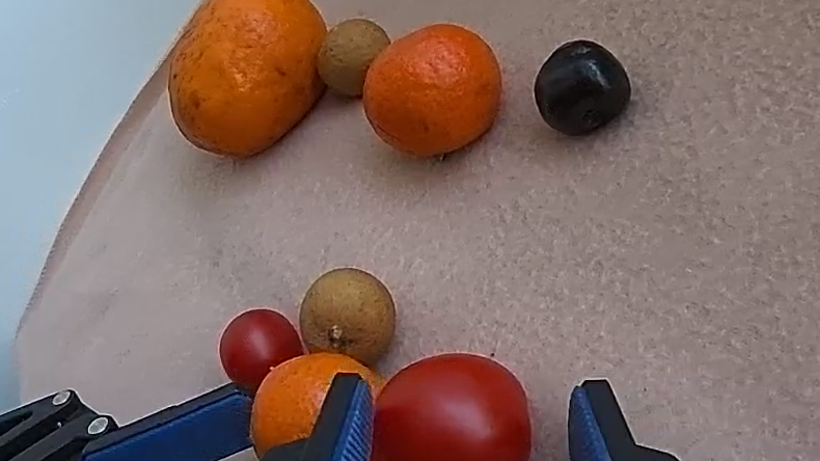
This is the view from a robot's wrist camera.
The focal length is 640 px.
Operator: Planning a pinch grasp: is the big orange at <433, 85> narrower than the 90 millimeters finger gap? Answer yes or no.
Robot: Yes.
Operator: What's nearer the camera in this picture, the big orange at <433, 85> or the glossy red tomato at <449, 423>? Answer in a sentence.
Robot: The nearer one is the glossy red tomato.
